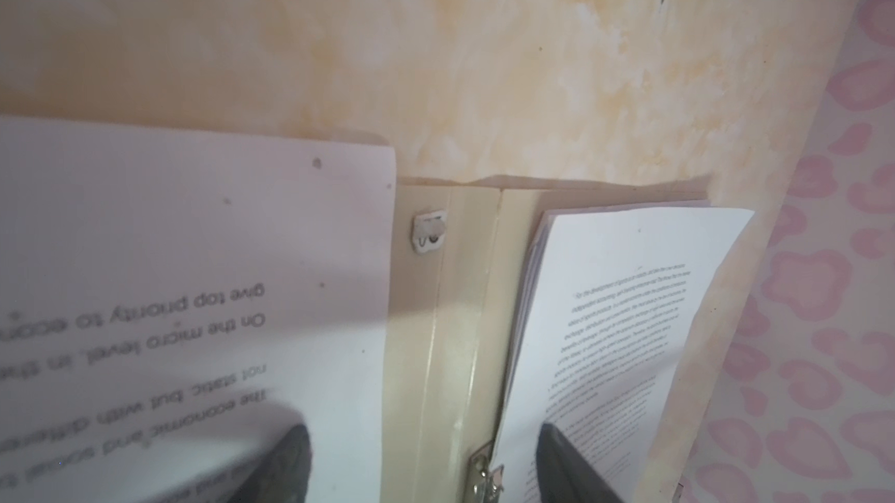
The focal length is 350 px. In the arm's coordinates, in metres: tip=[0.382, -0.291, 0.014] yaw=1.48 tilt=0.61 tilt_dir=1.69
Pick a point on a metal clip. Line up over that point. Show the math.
Metal clip: at (483, 494)
Going straight down, the gripper lands at: (396, 418)
Error right in the picture ≈ 0.040 m
Error up in the picture ≈ -0.060 m
Picture right, in the arm's axes = (cos(yaw), sin(yaw)) = (cos(1.48), sin(1.48)) = (0.091, 0.996)
Picture up, in the arm's axes = (-sin(yaw), cos(yaw)) = (-0.996, 0.091)
Move = error right × picture right + error up × picture up = 0.040 × (0.091, 0.996) + (-0.060) × (-0.996, 0.091) = (0.063, 0.034) m
New position = tip + move = (0.382, -0.291) + (0.063, 0.034) = (0.445, -0.257) m
Distance to move = √(0.063² + 0.034²) = 0.072 m
Lined up already (within 0.02 m)? 0.072 ≥ 0.02, so no
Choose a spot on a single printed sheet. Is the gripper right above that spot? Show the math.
Single printed sheet: at (150, 258)
Going straight down, the gripper lands at: (396, 418)
Error right in the picture ≈ -0.047 m
Error up in the picture ≈ 0.058 m
Picture right, in the arm's axes = (cos(yaw), sin(yaw)) = (cos(1.48), sin(1.48)) = (0.091, 0.996)
Picture up, in the arm's axes = (-sin(yaw), cos(yaw)) = (-0.996, 0.091)
Move = error right × picture right + error up × picture up = -0.047 × (0.091, 0.996) + 0.058 × (-0.996, 0.091) = (-0.062, -0.042) m
New position = tip + move = (0.382, -0.291) + (-0.062, -0.042) = (0.320, -0.333) m
Distance to move = √((-0.062)² + (-0.042)²) = 0.075 m
Lined up (within 0.02 m)? 0.075 ≥ 0.02, so no
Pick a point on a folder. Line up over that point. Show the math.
Folder: at (451, 312)
Going straight down, the gripper lands at: (396, 418)
Error right in the picture ≈ 0.020 m
Error up in the picture ≈ 0.026 m
Picture right, in the arm's axes = (cos(yaw), sin(yaw)) = (cos(1.48), sin(1.48)) = (0.091, 0.996)
Picture up, in the arm's axes = (-sin(yaw), cos(yaw)) = (-0.996, 0.091)
Move = error right × picture right + error up × picture up = 0.020 × (0.091, 0.996) + 0.026 × (-0.996, 0.091) = (-0.024, 0.022) m
New position = tip + move = (0.382, -0.291) + (-0.024, 0.022) = (0.358, -0.269) m
Distance to move = √((-0.024)² + 0.022²) = 0.033 m
Lined up already (within 0.02 m)? 0.033 ≥ 0.02, so no
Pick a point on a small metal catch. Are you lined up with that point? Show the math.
Small metal catch: at (429, 231)
Going straight down, the gripper lands at: (396, 418)
Error right in the picture ≈ 0.011 m
Error up in the picture ≈ 0.052 m
Picture right, in the arm's axes = (cos(yaw), sin(yaw)) = (cos(1.48), sin(1.48)) = (0.091, 0.996)
Picture up, in the arm's axes = (-sin(yaw), cos(yaw)) = (-0.996, 0.091)
Move = error right × picture right + error up × picture up = 0.011 × (0.091, 0.996) + 0.052 × (-0.996, 0.091) = (-0.051, 0.016) m
New position = tip + move = (0.382, -0.291) + (-0.051, 0.016) = (0.331, -0.275) m
Distance to move = √((-0.051)² + 0.016²) = 0.053 m
Lined up (within 0.02 m)? 0.053 ≥ 0.02, so no
